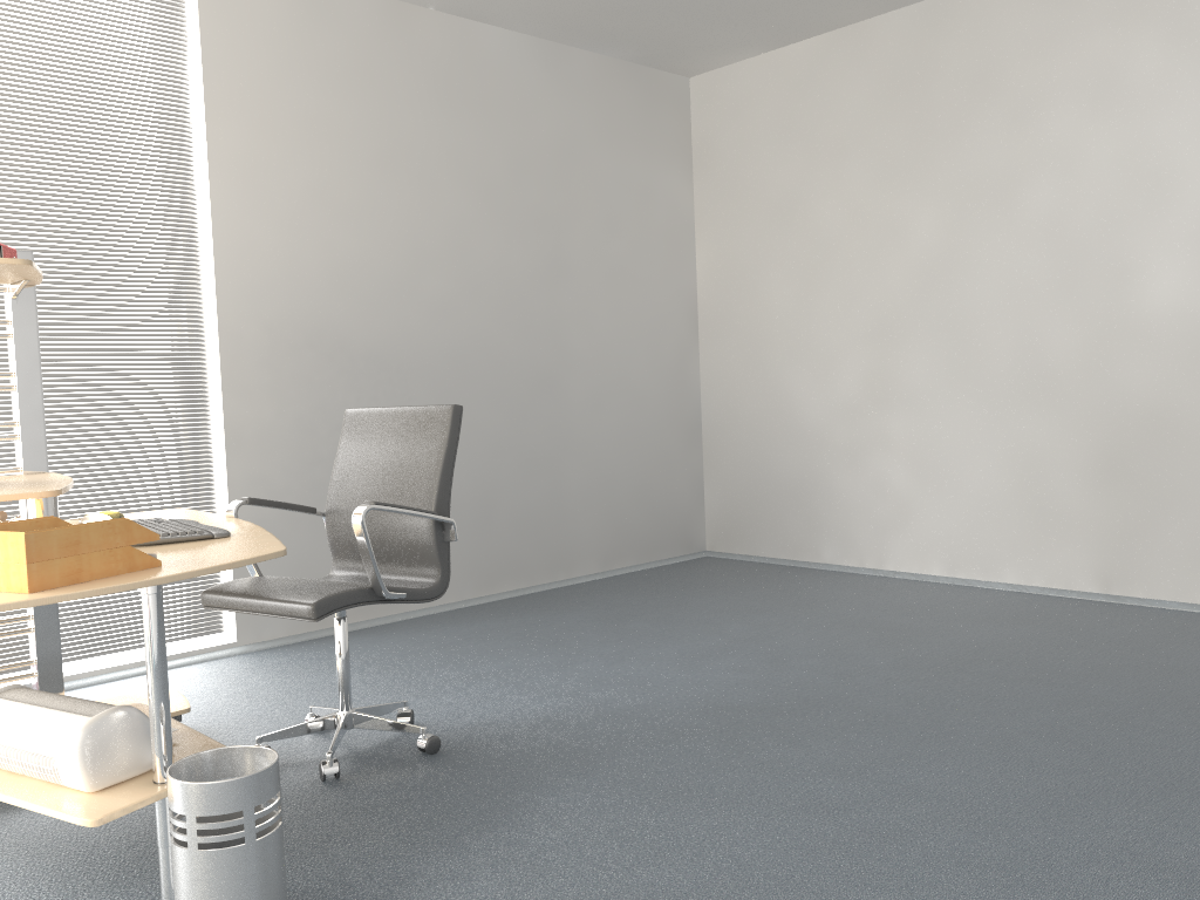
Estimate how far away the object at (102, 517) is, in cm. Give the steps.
Edges: (80, 519), (122, 514)
True span: about 13.1 cm
Apparent span = sqrt((122 - 80)^2 + (519 - 514)^2) = 42 px
Focal length: about 1040 px
Distance from the camera = focal length * true span / apparent span = 1040 * 13.1 / 42 = 324.4 cm
